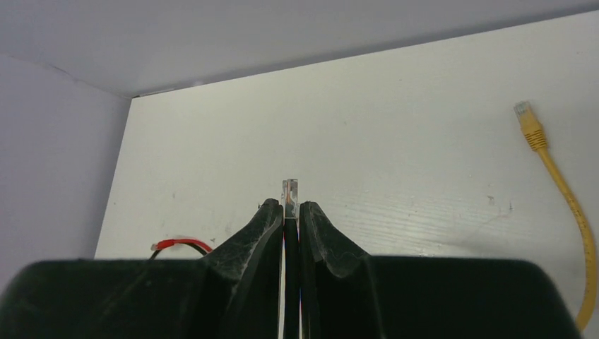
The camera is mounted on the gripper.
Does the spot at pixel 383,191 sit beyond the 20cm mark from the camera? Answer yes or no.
Yes.
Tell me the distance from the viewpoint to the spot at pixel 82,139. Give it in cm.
Looks like 75.5cm.
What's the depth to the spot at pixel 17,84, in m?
That's 0.655m.
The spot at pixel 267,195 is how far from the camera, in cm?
It's 44.4cm away.
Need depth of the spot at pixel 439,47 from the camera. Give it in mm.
Approximately 332mm.
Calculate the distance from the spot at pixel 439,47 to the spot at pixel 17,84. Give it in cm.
~82.9cm
